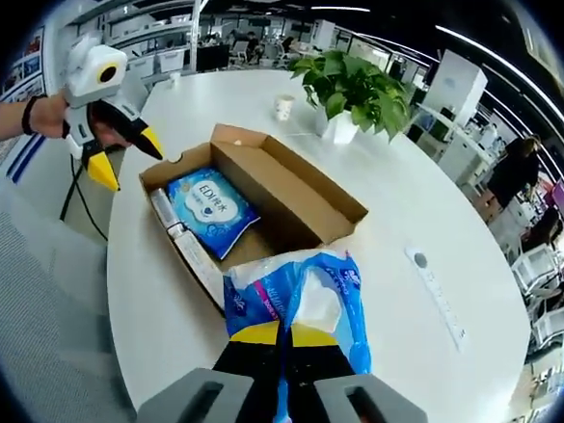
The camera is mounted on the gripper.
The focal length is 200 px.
Quick one: depth of the spot at pixel (267, 74)?
About 122.7cm from the camera.

Which is the more distant of the spot at pixel (165, 341) and the spot at pixel (437, 320)?
The more distant is the spot at pixel (437, 320).

camera to the spot at pixel (212, 345) distance pls
Depth: 22.2cm.

